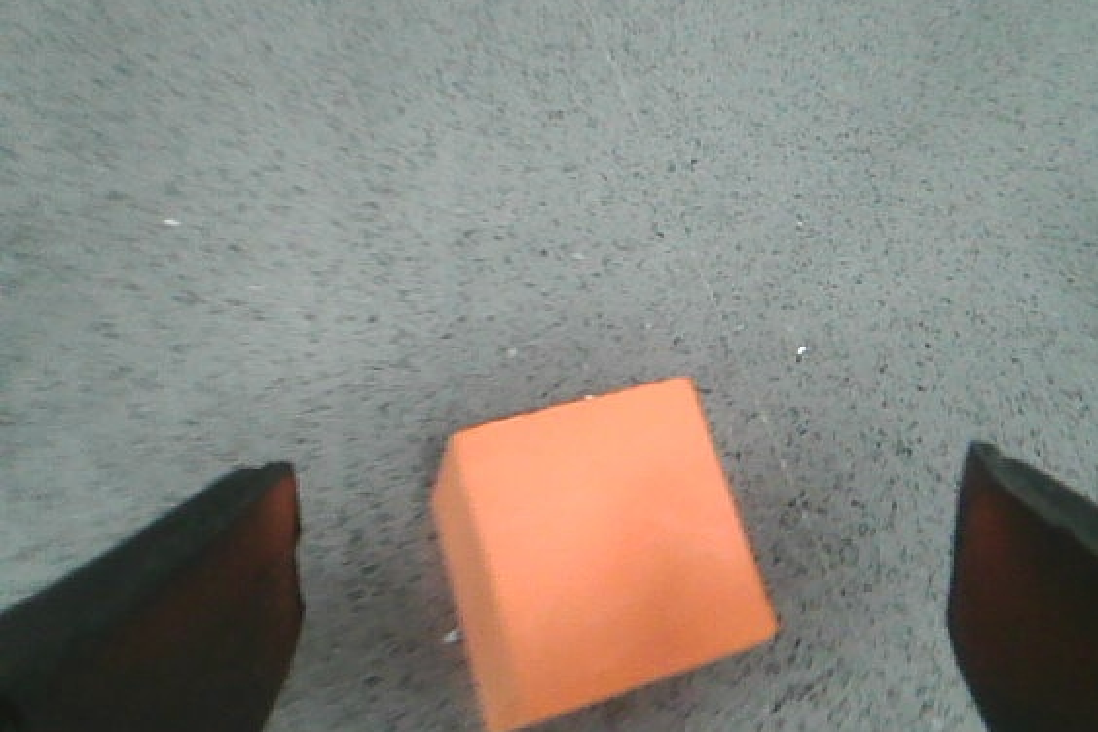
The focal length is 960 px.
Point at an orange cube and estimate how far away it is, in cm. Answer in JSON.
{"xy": [604, 569], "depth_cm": 20.1}
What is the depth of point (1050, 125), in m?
0.40
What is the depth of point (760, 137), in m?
0.36
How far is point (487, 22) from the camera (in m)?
0.34
